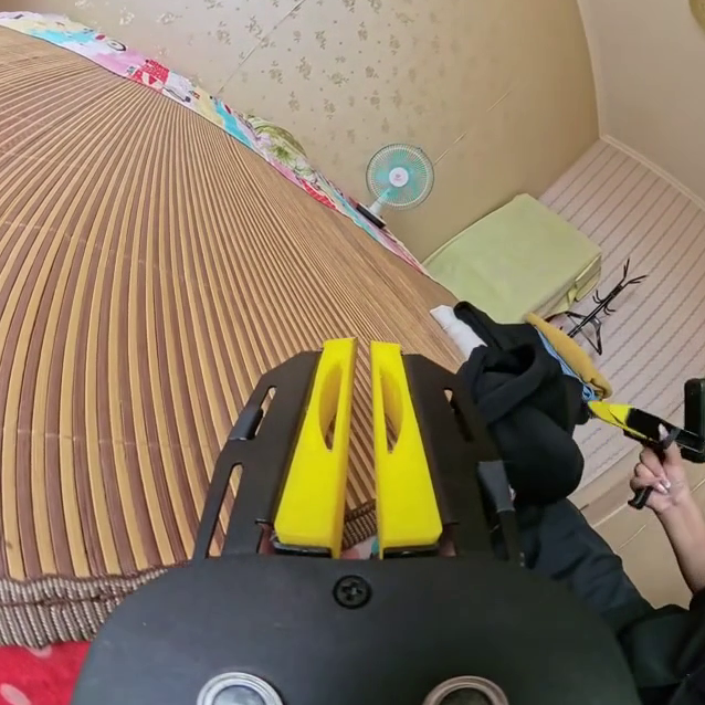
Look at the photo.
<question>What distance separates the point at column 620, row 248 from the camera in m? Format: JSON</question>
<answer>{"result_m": 1.78}</answer>
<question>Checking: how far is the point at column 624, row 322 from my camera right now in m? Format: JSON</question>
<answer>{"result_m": 1.73}</answer>
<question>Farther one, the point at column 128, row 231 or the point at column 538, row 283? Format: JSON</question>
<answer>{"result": "point at column 538, row 283"}</answer>
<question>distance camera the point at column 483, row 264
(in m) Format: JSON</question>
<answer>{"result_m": 2.02}</answer>
